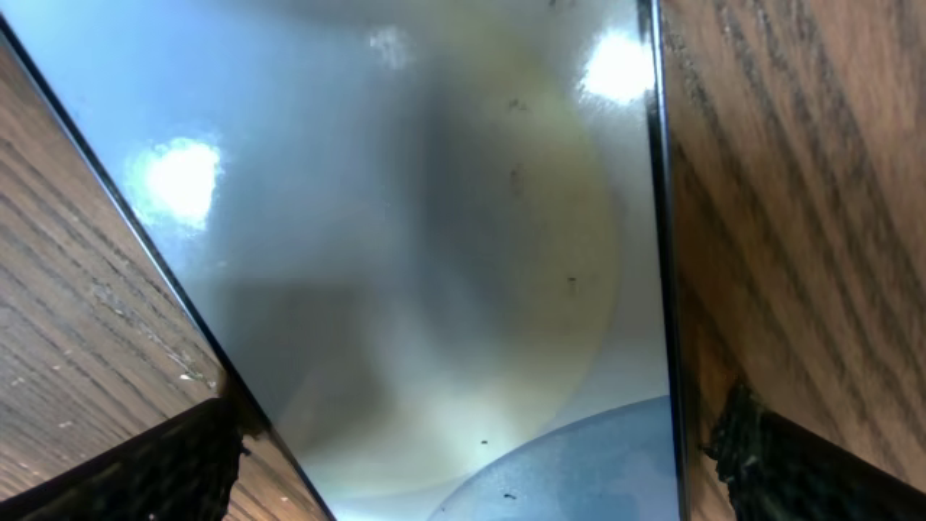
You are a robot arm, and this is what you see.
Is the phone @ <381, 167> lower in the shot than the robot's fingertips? No.
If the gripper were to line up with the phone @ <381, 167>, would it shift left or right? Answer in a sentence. From the hand's current position, the phone @ <381, 167> is to the left.
